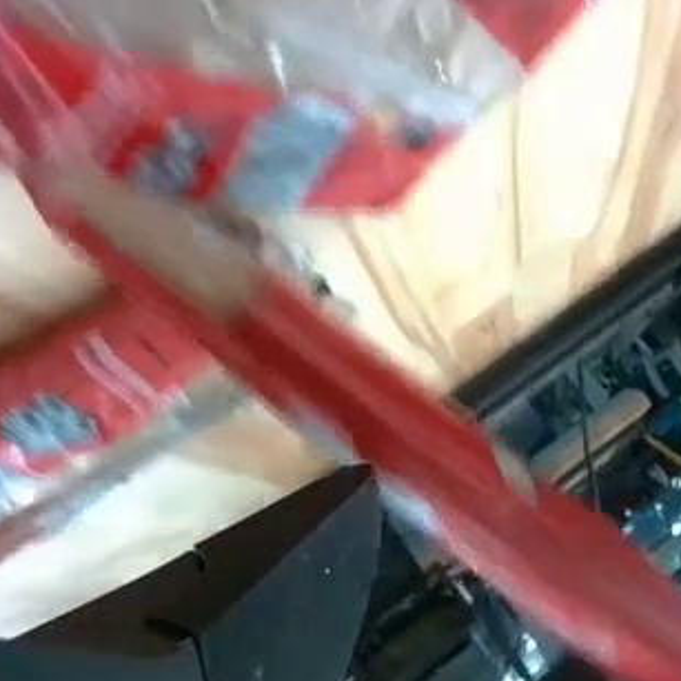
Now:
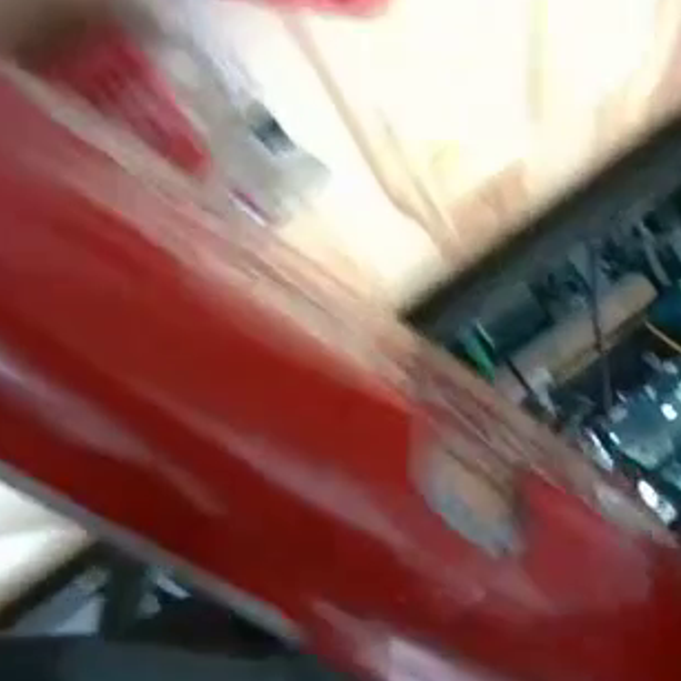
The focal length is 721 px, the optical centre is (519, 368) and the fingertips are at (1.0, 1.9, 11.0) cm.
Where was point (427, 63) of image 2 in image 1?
[432, 232]
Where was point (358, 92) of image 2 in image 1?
[382, 257]
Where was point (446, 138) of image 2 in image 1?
[448, 282]
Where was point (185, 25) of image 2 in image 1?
[274, 230]
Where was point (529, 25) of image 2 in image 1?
[509, 197]
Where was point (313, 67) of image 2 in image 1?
[353, 245]
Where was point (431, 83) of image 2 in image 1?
[435, 245]
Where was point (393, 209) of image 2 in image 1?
[406, 341]
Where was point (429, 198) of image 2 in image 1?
[434, 330]
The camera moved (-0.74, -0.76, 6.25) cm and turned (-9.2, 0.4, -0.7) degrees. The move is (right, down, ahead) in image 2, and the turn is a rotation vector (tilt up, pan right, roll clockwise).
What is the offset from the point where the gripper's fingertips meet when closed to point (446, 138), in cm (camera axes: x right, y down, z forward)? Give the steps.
In image 1: (448, 282)
Lens distortion: small, but the shift is too small to rely on once the turn is undone
Depth by eye ≈ 28.6 cm
Right of the camera = (x − centre x) × depth ÷ focal length = (446 − 519) × 28.6 ÷ 721 = -2.9 cm
Down from the camera = (y − centre y) × depth ÷ focal length = (138 − 368) × 28.6 ÷ 721 = -9.1 cm
From the fingertips = (right, down, depth) − fingertips = (-2.9, -9.1, 28.6) − (1.0, 1.9, 11.0) = (-3.9, -11.0, 17.6) cm
Is that point where the fingertips would close? no
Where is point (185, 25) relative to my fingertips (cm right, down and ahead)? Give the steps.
In image 1: (274, 230)
Lens distortion: small
Without the rotation = (274, 230) rotated by (9.2, -0.4, 0.7) degrees = (259, 101)
Disparity in y = 101 − 25 = 76 px
Pixels from centre = 101 − 368 = -267 px
Depth = (focal length × move down − pixels from centre × move ahead) ÷ disparity = (721 × (-0.76) − (-267) × 6.25) ÷ 76 = (-547.96 − (-1668.75)) ÷ 76 = 1120.79 ÷ 76 = 14.7 cm
Right of the camera = (x − centre x) × depth ÷ focal length = (185 − 519) × 14.7 ÷ 721 = -6.8 cm
Down from the camera = (y − centre y) × depth ÷ focal length = (25 − 368) × 14.7 ÷ 721 = -7.0 cm
From the fingertips = (right, down, depth) − fingertips = (-6.8, -7.0, 14.7) − (1.0, 1.9, 11.0) = (-7.8, -8.9, 3.7) cm
Is that point where the fingertips would close? no
